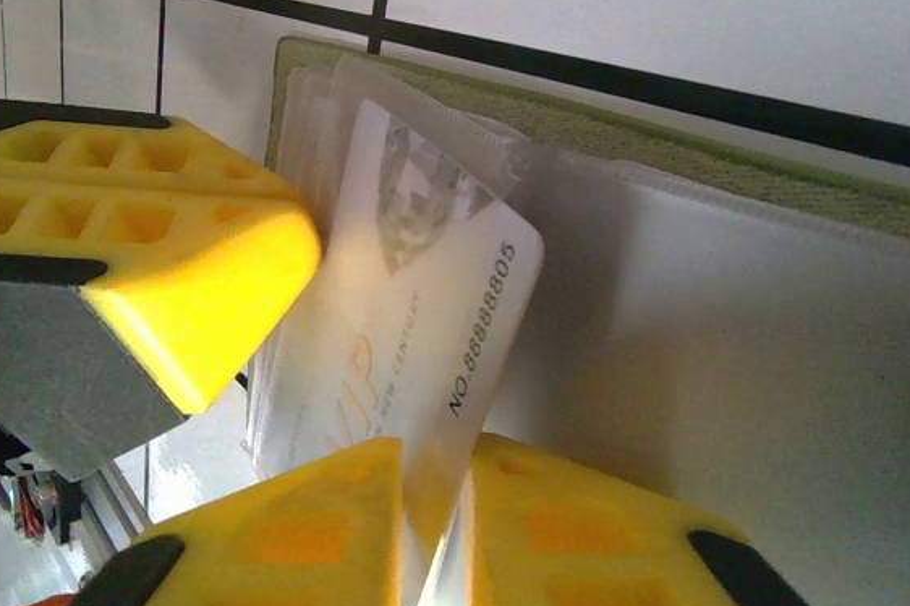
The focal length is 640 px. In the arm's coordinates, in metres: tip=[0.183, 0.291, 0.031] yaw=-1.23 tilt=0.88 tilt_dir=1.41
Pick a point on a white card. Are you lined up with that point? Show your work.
White card: pixel (449, 274)
Spot straight below the gripper: (431, 468)
Error right in the image ≈ 0.001 m
Error up in the image ≈ 0.028 m
Image right, in the arm's axes = (cos(yaw), sin(yaw)) = (cos(-1.23), sin(-1.23)) = (0.334, -0.942)
Image up, in the arm's axes = (-sin(yaw), cos(yaw)) = (0.942, 0.334)
Move = error right * image right + error up * image up = 0.001 * (0.334, -0.942) + 0.028 * (0.942, 0.334) = (0.027, 0.008) m
Target = tip + move = (0.183, 0.291) + (0.027, 0.008) = (0.210, 0.299) m
Distance to move = sqrt(0.027^2 + 0.008^2) = 0.028 m
Lined up (within 0.02 m)? 0.028 >= 0.02, so no
